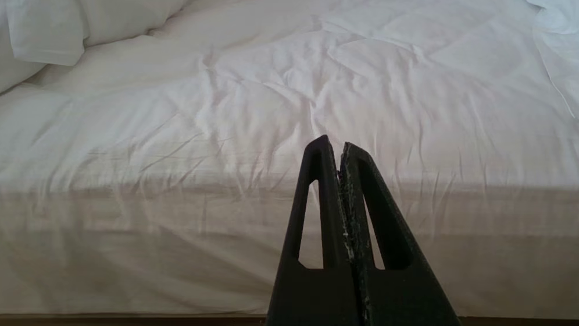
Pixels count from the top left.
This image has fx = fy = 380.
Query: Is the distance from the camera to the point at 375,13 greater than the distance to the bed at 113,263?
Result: Yes.
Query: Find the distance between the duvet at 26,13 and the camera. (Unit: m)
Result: 0.488 m.
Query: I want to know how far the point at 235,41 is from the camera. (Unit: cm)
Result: 58.6 cm.
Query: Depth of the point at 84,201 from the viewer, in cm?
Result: 42.2 cm.
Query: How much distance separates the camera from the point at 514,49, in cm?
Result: 49.0 cm.
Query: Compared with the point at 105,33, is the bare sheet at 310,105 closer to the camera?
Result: Yes.
